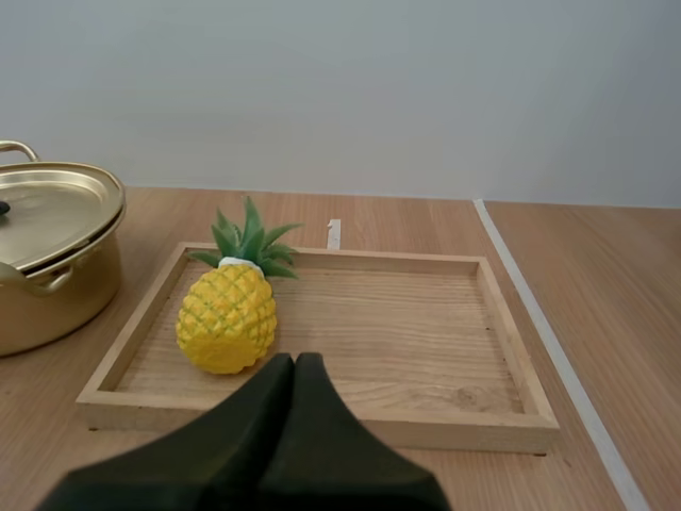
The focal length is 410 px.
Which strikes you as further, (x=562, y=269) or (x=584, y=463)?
(x=562, y=269)

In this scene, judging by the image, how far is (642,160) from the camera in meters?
0.455

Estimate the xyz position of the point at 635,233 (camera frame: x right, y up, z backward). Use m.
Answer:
(0.315, 0.028, -0.439)

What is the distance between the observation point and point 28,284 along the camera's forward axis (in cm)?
23.3

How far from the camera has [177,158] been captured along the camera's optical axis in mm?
469

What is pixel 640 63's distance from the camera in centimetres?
39.7

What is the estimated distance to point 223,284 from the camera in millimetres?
240

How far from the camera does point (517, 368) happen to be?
0.851 ft

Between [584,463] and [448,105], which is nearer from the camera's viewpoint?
[584,463]

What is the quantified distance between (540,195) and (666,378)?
0.258 meters

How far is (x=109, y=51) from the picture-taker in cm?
40.2

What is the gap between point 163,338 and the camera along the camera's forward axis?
0.284 meters

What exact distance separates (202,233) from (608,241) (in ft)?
1.364

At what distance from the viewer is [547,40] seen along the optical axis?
0.388m

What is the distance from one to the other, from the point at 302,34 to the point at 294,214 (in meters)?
0.176

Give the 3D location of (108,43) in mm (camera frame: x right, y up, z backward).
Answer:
(-229, 211, -398)

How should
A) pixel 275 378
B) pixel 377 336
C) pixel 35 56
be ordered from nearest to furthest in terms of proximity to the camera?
1. pixel 275 378
2. pixel 377 336
3. pixel 35 56

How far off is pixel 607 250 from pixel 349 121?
294mm

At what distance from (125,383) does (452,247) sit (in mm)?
299

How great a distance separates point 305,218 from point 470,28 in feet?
0.795

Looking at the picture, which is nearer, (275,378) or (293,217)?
(275,378)

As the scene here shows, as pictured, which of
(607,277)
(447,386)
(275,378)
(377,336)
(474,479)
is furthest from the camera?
(607,277)

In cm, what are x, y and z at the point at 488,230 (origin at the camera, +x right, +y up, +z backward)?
(15.3, 3.1, -43.4)
